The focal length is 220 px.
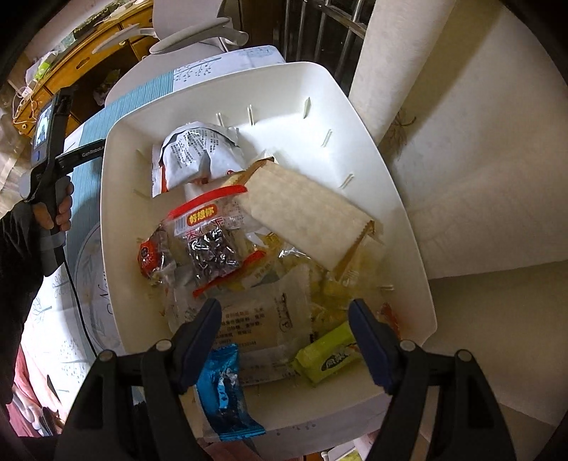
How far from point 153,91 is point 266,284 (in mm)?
393

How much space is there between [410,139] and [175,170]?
0.251 m

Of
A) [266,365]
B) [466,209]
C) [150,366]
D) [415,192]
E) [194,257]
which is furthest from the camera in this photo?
[415,192]

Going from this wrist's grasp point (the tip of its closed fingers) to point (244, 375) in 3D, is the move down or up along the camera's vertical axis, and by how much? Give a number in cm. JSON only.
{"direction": "down", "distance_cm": 6.7}

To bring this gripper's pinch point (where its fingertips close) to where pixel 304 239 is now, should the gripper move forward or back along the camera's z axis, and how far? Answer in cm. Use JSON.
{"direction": "forward", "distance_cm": 3.4}

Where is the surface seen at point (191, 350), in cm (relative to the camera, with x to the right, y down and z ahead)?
(-3.7, 4.1, 7.3)

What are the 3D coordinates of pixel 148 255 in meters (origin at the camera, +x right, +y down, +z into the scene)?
(-0.120, 0.009, 0.163)

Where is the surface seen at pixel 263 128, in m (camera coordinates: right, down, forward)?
(-0.027, -0.149, 0.248)

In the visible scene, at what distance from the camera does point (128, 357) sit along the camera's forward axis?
0.210ft

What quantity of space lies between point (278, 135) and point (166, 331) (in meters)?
0.256

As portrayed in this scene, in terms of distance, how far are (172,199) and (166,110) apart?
0.105 m

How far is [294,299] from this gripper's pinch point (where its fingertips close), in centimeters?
3.9

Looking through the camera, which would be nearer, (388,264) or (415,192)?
(388,264)

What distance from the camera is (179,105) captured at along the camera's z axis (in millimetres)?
175

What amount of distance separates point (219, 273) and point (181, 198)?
116mm

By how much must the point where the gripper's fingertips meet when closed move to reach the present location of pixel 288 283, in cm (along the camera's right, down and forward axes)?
(0.2, -0.6, 4.1)

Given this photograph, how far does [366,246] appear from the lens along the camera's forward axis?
0.531ft

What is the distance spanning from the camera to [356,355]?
0.166m

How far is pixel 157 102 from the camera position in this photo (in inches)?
6.23

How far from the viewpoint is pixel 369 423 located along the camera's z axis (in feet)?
0.648

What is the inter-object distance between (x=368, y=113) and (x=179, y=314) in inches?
9.60

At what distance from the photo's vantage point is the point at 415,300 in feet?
0.495

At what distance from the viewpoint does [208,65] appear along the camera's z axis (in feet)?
0.904

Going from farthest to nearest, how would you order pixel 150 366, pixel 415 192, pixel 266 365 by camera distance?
pixel 415 192 > pixel 266 365 > pixel 150 366

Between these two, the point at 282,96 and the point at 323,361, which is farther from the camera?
the point at 282,96

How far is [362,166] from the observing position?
0.604 feet
